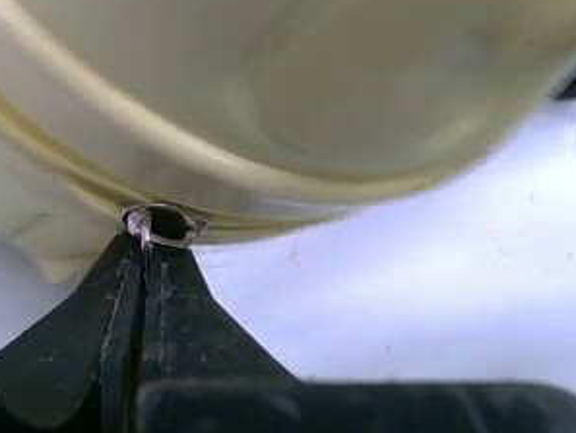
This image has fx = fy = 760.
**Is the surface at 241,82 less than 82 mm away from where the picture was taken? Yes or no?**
no

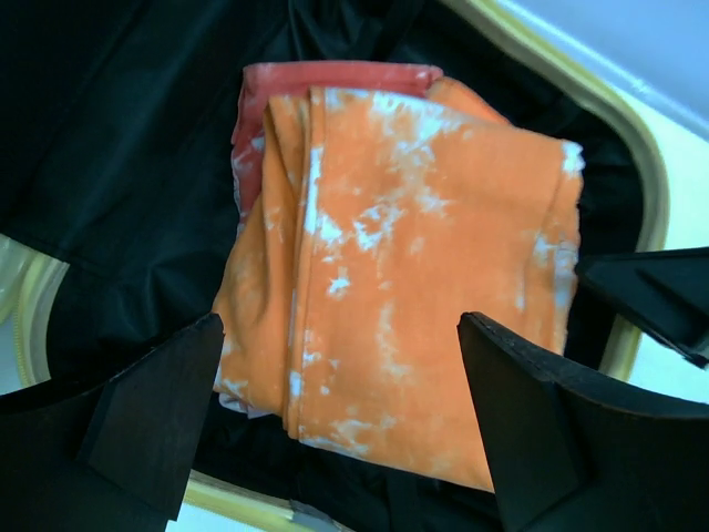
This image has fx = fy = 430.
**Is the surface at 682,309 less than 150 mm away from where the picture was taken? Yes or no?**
no

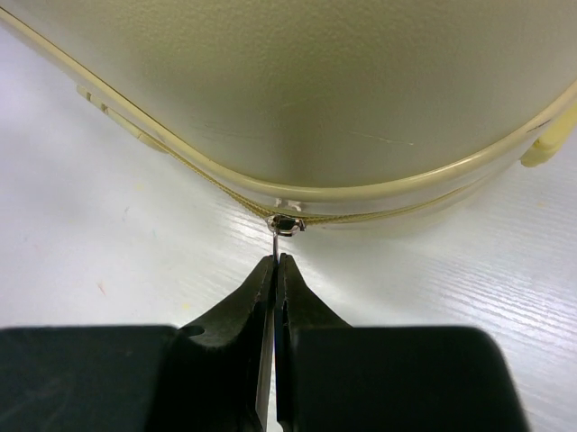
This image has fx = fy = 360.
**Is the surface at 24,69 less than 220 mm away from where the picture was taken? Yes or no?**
no

